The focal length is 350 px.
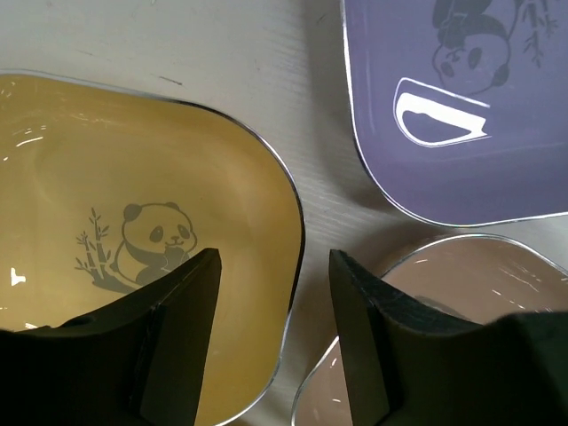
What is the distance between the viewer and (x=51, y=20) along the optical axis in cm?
13.4

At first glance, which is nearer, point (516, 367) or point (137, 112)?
point (516, 367)

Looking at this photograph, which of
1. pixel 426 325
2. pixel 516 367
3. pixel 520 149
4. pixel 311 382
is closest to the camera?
pixel 516 367

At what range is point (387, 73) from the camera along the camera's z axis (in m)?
0.147

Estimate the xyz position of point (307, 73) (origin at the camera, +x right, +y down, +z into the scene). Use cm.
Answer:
(0.9, -6.1, 14.6)

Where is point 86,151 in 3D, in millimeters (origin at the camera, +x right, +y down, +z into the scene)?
(-86, -29, 149)

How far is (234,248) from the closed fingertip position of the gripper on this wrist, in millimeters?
25

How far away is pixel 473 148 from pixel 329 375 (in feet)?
0.453

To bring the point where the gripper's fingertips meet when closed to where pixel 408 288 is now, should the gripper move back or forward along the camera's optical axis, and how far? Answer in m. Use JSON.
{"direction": "forward", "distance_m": 0.028}

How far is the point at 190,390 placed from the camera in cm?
10.1

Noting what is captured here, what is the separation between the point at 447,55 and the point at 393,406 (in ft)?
0.465

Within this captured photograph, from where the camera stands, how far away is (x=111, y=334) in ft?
0.193

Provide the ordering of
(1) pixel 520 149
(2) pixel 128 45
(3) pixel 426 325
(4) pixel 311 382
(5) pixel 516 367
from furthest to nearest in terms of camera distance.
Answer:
(4) pixel 311 382, (1) pixel 520 149, (2) pixel 128 45, (3) pixel 426 325, (5) pixel 516 367

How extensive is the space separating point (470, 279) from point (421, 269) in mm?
28

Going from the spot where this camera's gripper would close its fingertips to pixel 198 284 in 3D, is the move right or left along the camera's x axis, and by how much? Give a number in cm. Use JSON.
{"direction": "left", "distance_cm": 2.2}

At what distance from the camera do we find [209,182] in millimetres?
156

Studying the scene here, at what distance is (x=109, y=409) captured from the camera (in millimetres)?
61

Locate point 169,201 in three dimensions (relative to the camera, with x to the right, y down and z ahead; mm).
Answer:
(-53, -8, 157)

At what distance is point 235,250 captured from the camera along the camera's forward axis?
16.6 cm

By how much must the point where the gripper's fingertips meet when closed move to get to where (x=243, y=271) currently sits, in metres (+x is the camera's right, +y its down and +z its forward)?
(-0.015, 0.010, 0.020)

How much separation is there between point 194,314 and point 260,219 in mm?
65

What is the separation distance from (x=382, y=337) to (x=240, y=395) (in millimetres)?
114

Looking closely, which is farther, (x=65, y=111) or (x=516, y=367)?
(x=65, y=111)

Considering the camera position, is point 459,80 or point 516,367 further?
point 459,80

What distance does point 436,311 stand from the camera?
0.081 metres

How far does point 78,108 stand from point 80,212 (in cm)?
4.6

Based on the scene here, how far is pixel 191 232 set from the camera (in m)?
0.162
